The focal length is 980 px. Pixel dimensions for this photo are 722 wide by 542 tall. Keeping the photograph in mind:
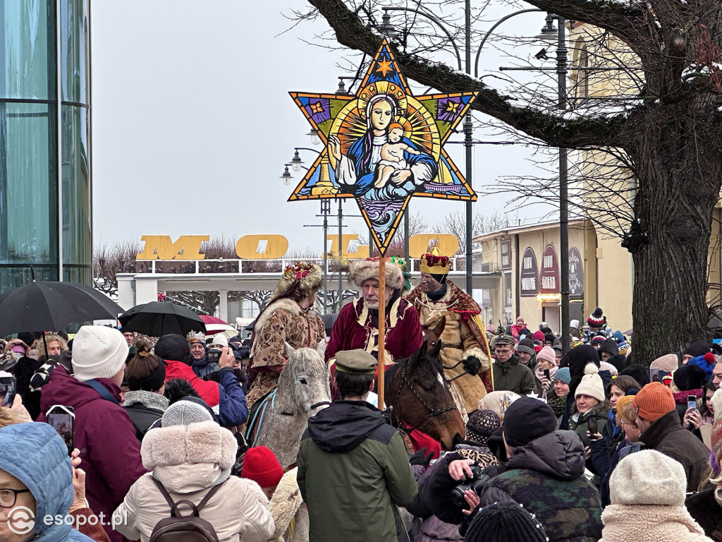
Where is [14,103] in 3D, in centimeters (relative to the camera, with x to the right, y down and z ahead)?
(-641, -310, 1806)

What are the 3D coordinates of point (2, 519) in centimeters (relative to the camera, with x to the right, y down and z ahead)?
(-118, 82, 321)

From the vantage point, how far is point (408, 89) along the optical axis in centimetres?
883

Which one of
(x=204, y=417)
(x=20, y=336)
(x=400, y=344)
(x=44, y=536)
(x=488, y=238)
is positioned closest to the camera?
(x=44, y=536)

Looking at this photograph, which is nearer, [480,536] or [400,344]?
[480,536]

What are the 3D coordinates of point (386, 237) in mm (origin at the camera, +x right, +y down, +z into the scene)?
(230, -299, 8719)

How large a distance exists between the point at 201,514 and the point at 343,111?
528 cm

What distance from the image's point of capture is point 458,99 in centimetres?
890

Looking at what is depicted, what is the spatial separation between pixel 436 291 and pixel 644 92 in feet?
13.9

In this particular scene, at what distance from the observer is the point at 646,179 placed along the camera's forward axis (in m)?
12.2

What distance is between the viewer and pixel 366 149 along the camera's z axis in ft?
28.6

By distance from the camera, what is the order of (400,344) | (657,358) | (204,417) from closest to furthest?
1. (204,417)
2. (400,344)
3. (657,358)

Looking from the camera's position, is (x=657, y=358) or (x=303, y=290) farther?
(x=657, y=358)

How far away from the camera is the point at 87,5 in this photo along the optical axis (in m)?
21.0

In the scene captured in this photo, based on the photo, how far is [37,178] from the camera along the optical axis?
723 inches

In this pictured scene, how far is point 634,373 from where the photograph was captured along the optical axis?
9305 millimetres

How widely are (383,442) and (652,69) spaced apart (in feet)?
26.1

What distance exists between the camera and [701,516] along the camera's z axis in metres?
4.02

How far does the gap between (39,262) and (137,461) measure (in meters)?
14.2

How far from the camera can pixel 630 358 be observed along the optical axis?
510 inches

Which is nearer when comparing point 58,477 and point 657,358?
point 58,477

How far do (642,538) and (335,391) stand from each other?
14.7 feet

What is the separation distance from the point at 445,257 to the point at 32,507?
699 centimetres
